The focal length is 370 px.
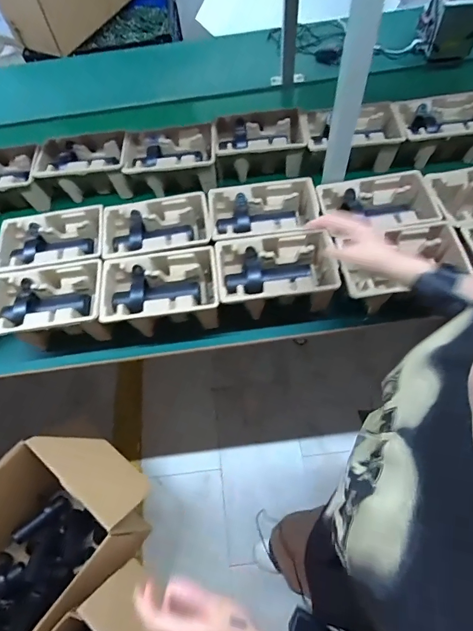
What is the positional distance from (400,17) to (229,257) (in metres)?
1.25

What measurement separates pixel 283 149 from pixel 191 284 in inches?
16.76

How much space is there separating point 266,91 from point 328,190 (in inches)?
23.34

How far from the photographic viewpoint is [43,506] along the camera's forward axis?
1263 millimetres

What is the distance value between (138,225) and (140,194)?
0.693 feet

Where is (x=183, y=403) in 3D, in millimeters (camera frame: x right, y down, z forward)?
(-203, 339, 1423)

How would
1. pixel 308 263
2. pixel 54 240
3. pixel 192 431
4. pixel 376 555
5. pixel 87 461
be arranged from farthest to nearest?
1. pixel 192 431
2. pixel 87 461
3. pixel 54 240
4. pixel 308 263
5. pixel 376 555

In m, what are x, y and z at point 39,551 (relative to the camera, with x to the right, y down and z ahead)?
(-0.649, 0.776, 1.215)

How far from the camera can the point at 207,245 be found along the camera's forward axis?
75.2 centimetres

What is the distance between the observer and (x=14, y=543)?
126.6 cm

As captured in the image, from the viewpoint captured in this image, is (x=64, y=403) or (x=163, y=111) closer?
(x=163, y=111)

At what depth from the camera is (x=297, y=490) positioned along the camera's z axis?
1.32m

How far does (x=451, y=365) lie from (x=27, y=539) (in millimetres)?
1451

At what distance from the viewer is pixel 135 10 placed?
1.68 m

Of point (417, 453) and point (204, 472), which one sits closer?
point (417, 453)

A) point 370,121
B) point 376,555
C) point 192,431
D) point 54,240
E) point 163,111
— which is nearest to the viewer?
point 376,555

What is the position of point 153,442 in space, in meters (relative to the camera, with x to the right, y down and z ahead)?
(-0.309, 0.470, 1.374)

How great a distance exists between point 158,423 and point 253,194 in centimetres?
93.5

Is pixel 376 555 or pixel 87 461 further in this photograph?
pixel 87 461

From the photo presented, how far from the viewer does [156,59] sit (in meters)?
1.33

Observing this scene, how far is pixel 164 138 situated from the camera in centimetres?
93.1

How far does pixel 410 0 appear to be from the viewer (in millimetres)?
2033

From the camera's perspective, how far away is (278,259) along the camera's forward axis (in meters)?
0.77
